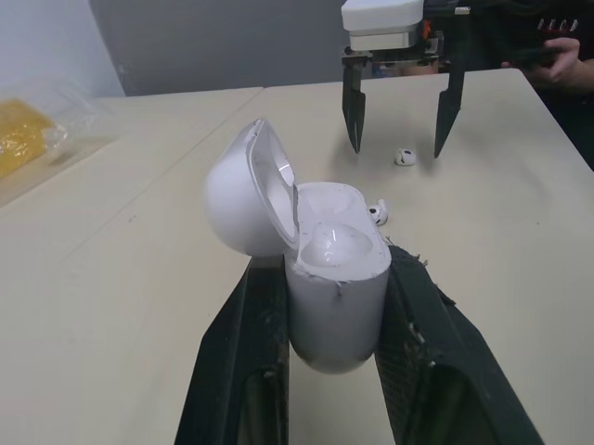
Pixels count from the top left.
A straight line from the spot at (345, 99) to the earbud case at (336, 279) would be 10.6 inches long.
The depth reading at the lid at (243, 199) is 2.6 inches.
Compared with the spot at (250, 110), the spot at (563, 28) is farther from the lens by 11.1 inches.
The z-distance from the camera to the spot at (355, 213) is 3.5 inches.
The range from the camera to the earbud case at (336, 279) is 2.5 inches.
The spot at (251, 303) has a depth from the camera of 2.6 inches.
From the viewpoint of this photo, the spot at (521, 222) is 9.9 inches away.
